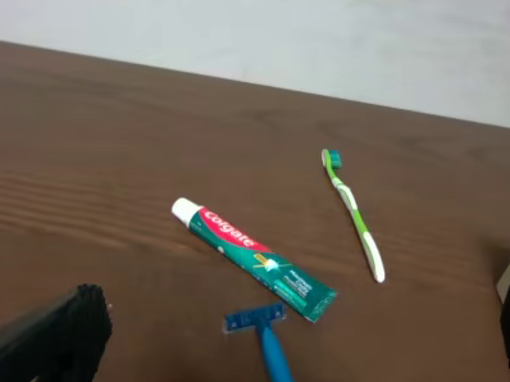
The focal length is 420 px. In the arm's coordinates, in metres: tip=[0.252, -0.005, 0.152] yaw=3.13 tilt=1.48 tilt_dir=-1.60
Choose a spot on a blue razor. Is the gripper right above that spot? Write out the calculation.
Blue razor: pixel (268, 341)
Going straight down, the gripper lands: below the image
Gap right in the image ≈ 0.012 m
Gap up in the image ≈ 0.091 m
Image right, in the arm's axes = (cos(yaw), sin(yaw)) = (cos(3.13), sin(3.13)) = (-1.000, 0.012)
Image up, in the arm's axes = (-sin(yaw), cos(yaw)) = (-0.012, -1.000)
Move = gap right · image right + gap up · image up = 0.012 · (-1.000, 0.012) + 0.091 · (-0.012, -1.000) = (-0.013, -0.091) m
Goal = tip + move = (0.252, -0.005) + (-0.013, -0.091) = (0.239, -0.096) m
Distance to move = √((-0.013)² + (-0.091)²) = 0.092 m
Lined up (within 0.02 m)? 0.092 ≥ 0.02, so no
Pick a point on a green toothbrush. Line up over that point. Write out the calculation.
Green toothbrush: pixel (355, 213)
Going straight down, the gripper lands: below the image
Gap right in the image ≈ 0.084 m
Gap up in the image ≈ 0.234 m
Image right, in the arm's axes = (cos(yaw), sin(yaw)) = (cos(3.13), sin(3.13)) = (-1.000, 0.012)
Image up, in the arm's axes = (-sin(yaw), cos(yaw)) = (-0.012, -1.000)
Move = gap right · image right + gap up · image up = 0.084 · (-1.000, 0.012) + 0.234 · (-0.012, -1.000) = (-0.087, -0.233) m
Goal = tip + move = (0.252, -0.005) + (-0.087, -0.233) = (0.165, -0.238) m
Distance to move = √((-0.087)² + (-0.233)²) = 0.249 m
Lined up already (within 0.02 m)? 0.249 ≥ 0.02, so no
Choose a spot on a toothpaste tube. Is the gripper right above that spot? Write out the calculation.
Toothpaste tube: pixel (255, 259)
Going straight down, the gripper lands: below the image
Gap right in the image ≈ -0.001 m
Gap up in the image ≈ 0.158 m
Image right, in the arm's axes = (cos(yaw), sin(yaw)) = (cos(3.13), sin(3.13)) = (-1.000, 0.012)
Image up, in the arm's axes = (-sin(yaw), cos(yaw)) = (-0.012, -1.000)
Move = gap right · image right + gap up · image up = -0.001 · (-1.000, 0.012) + 0.158 · (-0.012, -1.000) = (-0.001, -0.158) m
Goal = tip + move = (0.252, -0.005) + (-0.001, -0.158) = (0.251, -0.163) m
Distance to move = √((-0.001)² + (-0.158)²) = 0.158 m
Lined up (within 0.02 m)? 0.158 ≥ 0.02, so no
